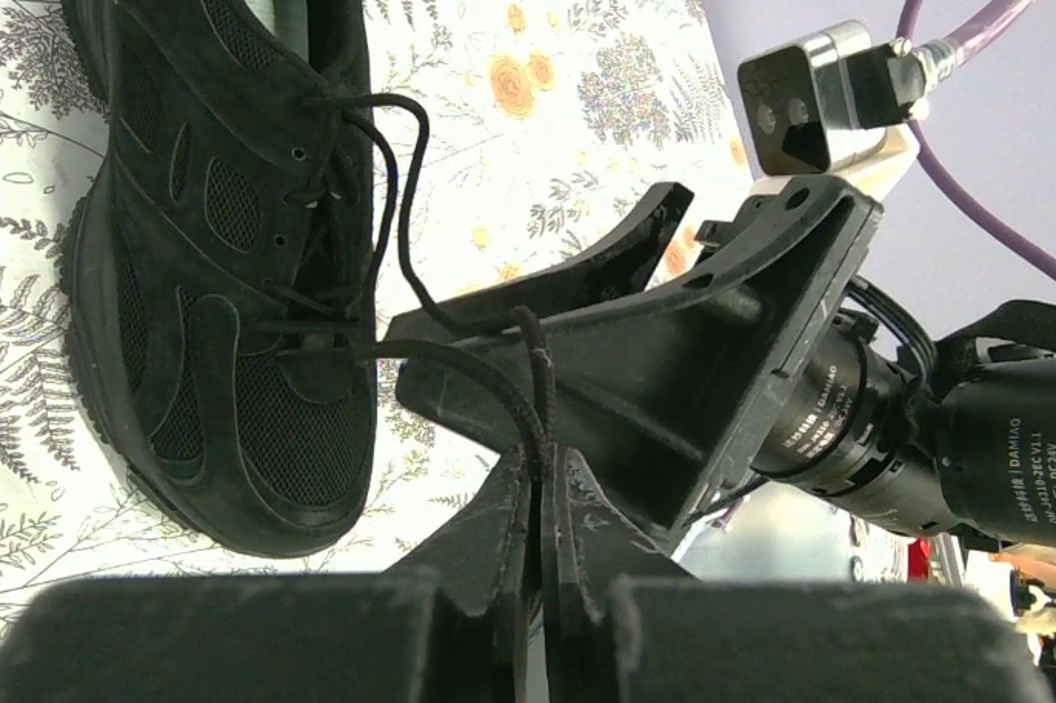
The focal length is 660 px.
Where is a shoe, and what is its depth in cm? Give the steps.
Location: (219, 231)
Endpoints: (63, 278), (360, 278)
Size in pixels = 360 - 63 = 297 px
Physical size ≈ 10.7 cm
Distance from the camera = focal length × physical size / size in pixels = 660 × 10.7 / 297 = 23.8 cm
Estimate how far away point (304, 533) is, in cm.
24.8
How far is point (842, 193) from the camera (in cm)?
15.9
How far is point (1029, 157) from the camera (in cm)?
63.3
